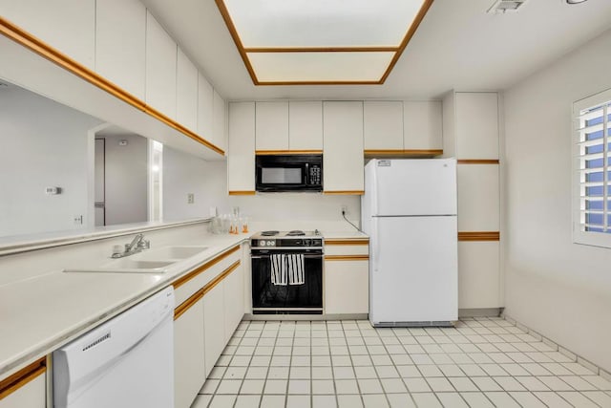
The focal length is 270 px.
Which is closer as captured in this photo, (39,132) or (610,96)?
(610,96)

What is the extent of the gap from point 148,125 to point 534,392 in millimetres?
3176

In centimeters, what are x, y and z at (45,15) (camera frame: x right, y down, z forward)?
(-96, -69, 100)

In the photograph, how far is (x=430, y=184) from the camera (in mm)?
2670

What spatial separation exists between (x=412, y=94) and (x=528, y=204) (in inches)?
62.8

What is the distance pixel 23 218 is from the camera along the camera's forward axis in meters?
2.40

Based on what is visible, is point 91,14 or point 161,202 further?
point 161,202

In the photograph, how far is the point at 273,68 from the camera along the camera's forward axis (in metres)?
2.29

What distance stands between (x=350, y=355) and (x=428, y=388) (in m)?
0.60

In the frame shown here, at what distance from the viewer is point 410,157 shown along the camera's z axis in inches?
135

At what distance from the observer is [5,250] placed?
108 centimetres

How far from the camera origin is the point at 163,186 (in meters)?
3.46

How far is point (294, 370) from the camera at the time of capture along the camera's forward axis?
2.01 m

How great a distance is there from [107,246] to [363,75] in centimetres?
237

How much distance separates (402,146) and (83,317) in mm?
3124

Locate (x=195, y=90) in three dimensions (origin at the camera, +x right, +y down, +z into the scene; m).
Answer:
(-0.94, -0.97, 2.31)

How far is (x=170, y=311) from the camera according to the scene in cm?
122

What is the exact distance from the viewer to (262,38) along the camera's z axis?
1.85 m

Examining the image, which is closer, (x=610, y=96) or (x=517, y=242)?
(x=610, y=96)

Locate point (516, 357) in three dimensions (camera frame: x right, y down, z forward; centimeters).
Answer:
(169, 123, 218)

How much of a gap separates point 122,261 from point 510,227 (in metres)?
3.44

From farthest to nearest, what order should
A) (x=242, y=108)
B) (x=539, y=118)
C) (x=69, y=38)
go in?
(x=242, y=108) > (x=539, y=118) > (x=69, y=38)

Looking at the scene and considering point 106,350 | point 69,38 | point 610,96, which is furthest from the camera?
point 610,96
